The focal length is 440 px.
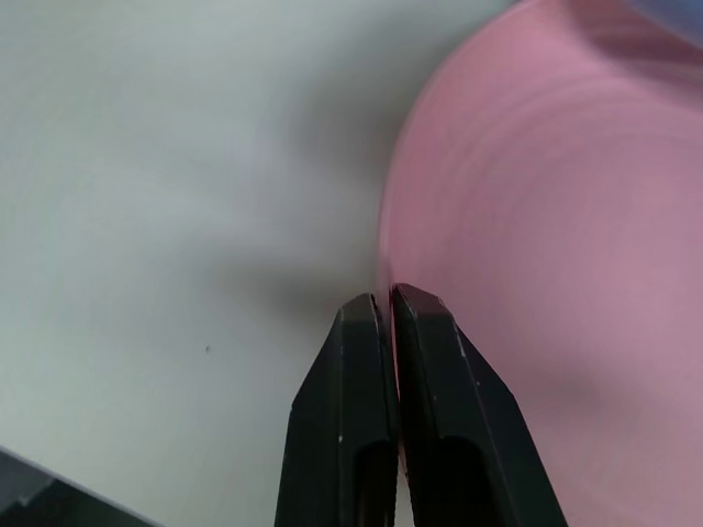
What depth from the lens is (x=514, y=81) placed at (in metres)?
0.136

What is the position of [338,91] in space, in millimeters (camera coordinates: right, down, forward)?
(-3, -58, 142)

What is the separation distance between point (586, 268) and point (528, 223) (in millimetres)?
21

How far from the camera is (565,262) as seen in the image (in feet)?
0.412

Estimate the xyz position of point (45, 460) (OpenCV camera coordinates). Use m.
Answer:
(-0.083, 0.054, 0.119)

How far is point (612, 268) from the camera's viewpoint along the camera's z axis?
126mm

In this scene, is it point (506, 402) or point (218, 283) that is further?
point (218, 283)

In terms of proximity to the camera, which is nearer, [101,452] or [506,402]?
[506,402]

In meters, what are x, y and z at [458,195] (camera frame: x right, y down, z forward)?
(0.033, -0.021, 0.129)

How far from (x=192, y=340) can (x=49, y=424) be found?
0.045 meters

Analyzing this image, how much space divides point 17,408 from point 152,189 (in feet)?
0.239

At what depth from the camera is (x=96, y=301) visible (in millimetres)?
127

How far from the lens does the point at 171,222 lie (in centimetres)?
13.2

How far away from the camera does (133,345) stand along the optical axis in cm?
12.6

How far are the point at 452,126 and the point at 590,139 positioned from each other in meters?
0.046

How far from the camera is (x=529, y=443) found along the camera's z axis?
6.1cm

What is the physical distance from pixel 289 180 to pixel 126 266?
2.18 inches

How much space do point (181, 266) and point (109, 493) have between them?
0.066m

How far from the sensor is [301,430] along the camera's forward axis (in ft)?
0.205

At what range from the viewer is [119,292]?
0.420 feet
